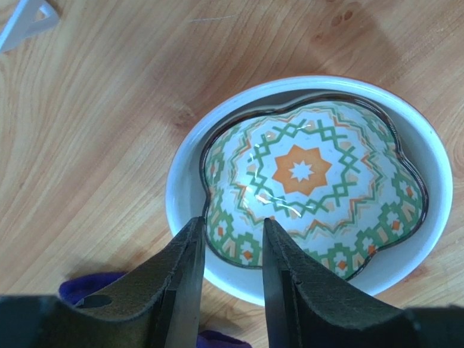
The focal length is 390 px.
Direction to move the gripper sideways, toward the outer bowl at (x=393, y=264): right.
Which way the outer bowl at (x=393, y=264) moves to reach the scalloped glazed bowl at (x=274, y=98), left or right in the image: left.
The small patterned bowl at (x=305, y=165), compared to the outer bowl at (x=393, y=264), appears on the left side in the image.
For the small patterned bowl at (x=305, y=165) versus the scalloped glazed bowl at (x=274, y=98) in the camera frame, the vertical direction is down.
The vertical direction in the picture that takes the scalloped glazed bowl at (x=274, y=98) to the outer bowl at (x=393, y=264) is down.
